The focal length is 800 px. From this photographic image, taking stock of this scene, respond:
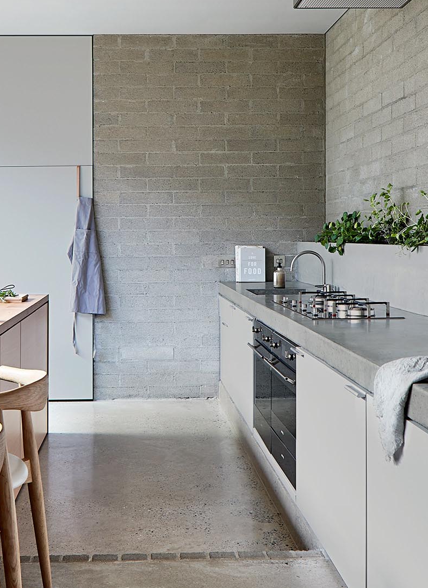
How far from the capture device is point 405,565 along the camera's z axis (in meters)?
1.91

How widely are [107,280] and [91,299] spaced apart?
208 mm

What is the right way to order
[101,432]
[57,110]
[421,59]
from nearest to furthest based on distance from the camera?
[421,59]
[101,432]
[57,110]

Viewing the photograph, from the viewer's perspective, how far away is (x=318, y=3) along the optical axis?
4.09m

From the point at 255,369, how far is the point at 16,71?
124 inches

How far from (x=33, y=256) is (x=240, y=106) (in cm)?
193

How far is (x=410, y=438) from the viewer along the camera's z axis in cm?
186

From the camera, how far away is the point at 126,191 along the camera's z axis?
6.00 meters

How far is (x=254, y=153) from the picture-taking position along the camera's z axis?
6060 mm

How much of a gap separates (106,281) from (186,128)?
51.2 inches

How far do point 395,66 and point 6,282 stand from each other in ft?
10.6

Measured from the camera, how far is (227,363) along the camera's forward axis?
5460 millimetres

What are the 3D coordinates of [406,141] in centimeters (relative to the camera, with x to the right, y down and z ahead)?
(101, -80, 425)

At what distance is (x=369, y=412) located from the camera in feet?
7.24

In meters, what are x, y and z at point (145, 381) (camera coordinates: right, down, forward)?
(-0.52, 0.67, 6.09)

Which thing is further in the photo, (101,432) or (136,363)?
(136,363)

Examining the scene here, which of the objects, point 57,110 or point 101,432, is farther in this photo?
point 57,110

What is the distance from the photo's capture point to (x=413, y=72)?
13.4ft

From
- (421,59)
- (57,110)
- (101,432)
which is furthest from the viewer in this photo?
(57,110)

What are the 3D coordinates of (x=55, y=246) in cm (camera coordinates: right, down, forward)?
(-119, -36, 599)

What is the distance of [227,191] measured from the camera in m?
6.06

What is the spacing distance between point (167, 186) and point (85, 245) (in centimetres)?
76

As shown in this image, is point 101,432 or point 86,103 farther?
point 86,103
